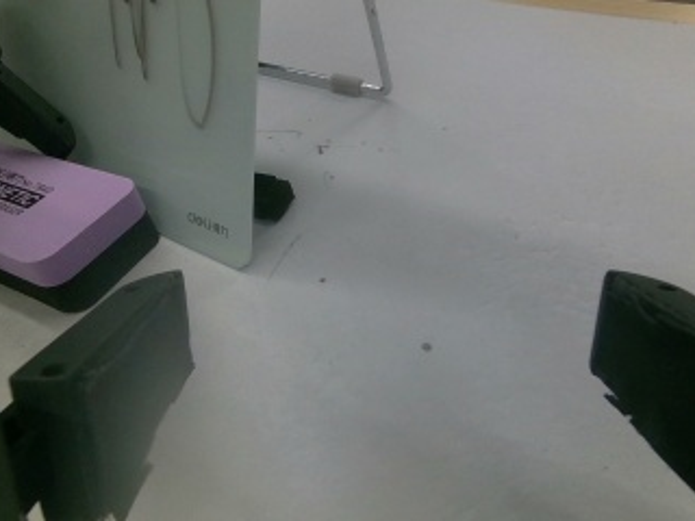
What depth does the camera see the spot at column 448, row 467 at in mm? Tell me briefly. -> Looks like 121 millimeters.
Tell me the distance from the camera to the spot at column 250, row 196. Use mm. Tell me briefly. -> 164 millimeters or so.
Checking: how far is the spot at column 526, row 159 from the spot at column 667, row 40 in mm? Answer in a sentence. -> I'd say 157 millimeters.
